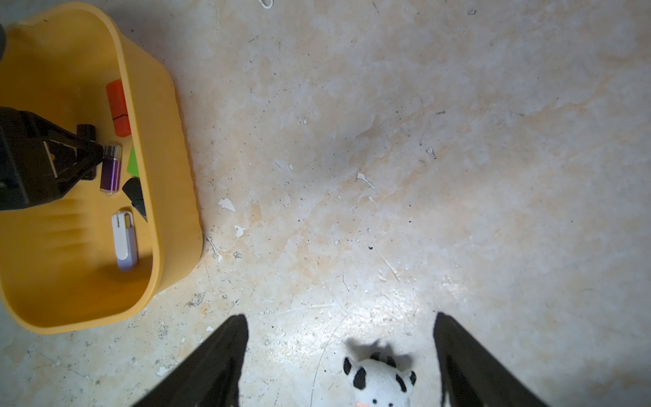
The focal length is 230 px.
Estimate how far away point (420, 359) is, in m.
0.210
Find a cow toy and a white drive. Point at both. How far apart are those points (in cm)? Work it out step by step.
Cow toy: at (378, 384), depth ≈ 19.3 cm
White drive: at (124, 239), depth ≈ 24.2 cm
Offset in the image plane ≈ 28.1 cm
Depth offset = 24.2 − 19.3 = 4.9 cm
Distance = √(offset in the image plane² + depth offset²) = √(28.1² + 4.9²) = 28.5 cm
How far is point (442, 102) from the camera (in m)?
0.205
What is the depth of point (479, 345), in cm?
7.5
